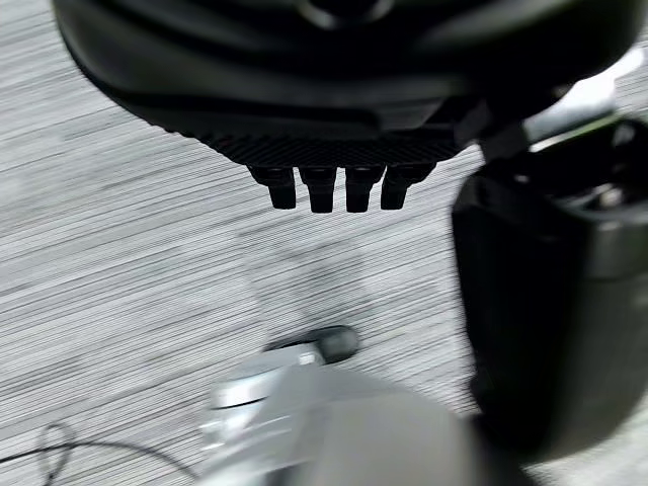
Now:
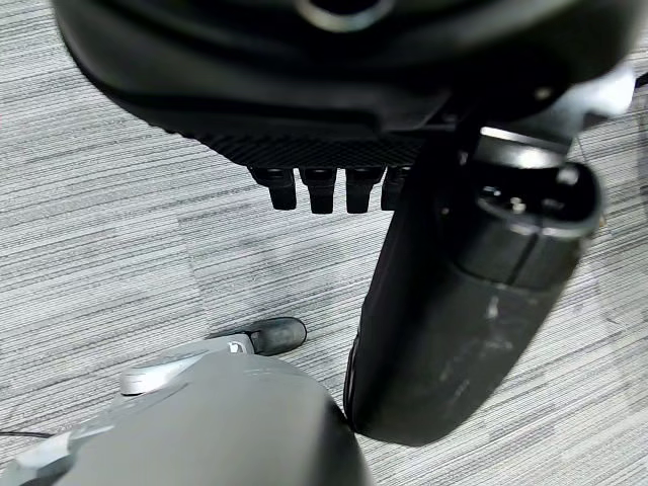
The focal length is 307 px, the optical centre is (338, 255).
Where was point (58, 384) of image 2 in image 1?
[129, 396]
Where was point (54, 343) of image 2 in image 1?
[127, 357]
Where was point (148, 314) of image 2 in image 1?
[212, 326]
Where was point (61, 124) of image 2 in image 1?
[130, 152]
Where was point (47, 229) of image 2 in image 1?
[121, 249]
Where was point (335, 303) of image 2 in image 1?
[390, 312]
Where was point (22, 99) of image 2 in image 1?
[95, 132]
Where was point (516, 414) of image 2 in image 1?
hidden
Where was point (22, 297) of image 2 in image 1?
[100, 313]
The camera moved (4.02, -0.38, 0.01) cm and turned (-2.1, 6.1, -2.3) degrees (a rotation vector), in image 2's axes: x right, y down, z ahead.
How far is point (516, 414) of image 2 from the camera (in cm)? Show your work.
In image 1: hidden, so can't triangulate
Depth by eye ≈ 67.5 cm
